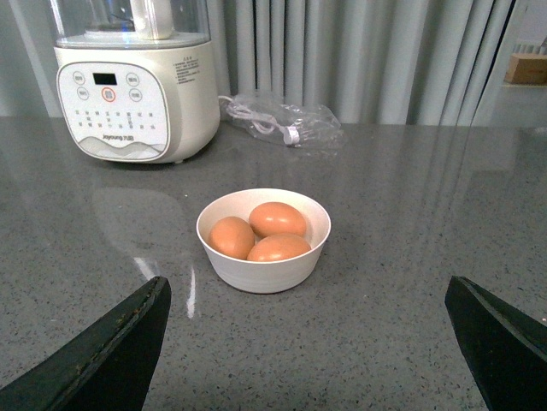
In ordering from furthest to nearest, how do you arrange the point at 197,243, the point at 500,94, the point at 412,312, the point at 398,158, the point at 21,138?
1. the point at 500,94
2. the point at 21,138
3. the point at 398,158
4. the point at 197,243
5. the point at 412,312

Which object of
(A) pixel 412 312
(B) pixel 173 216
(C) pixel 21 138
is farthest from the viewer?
(C) pixel 21 138

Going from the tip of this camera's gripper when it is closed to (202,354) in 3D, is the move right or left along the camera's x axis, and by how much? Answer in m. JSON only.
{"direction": "left", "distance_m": 0.059}

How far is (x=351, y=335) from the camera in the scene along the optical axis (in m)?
0.256

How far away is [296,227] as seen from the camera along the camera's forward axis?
32.2cm

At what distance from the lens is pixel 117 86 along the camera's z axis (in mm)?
431

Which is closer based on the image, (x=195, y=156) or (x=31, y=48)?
(x=195, y=156)

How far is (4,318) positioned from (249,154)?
38.7 centimetres

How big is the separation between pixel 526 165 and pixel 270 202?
17.65 inches

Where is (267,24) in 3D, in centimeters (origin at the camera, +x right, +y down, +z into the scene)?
(-1.3, -34.1, 62.3)

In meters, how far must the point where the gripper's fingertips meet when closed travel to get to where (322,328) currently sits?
0.178

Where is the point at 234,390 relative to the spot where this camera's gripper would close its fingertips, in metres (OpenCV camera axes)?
(-0.034, 0.095, 0.120)

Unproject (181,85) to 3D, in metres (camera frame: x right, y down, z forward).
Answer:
(-0.124, -0.167, 0.453)

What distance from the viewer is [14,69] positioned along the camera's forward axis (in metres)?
0.703

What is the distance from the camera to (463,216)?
0.401 metres

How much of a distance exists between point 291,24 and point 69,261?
1.774ft

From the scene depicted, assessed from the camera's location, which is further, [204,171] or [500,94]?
[500,94]

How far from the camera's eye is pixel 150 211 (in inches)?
16.06

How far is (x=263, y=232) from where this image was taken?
1.075ft

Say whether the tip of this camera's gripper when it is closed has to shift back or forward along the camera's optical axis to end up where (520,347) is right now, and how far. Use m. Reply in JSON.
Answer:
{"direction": "back", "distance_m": 0.027}

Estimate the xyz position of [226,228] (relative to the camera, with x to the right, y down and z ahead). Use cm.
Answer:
(-4.3, 1.6, 30.4)

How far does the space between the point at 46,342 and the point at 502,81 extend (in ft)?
2.697

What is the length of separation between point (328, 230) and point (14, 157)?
1.821 ft

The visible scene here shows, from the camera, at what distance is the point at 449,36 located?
0.622m

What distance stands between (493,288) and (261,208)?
221mm

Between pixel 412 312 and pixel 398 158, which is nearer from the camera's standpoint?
pixel 412 312

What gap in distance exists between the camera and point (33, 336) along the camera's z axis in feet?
0.832
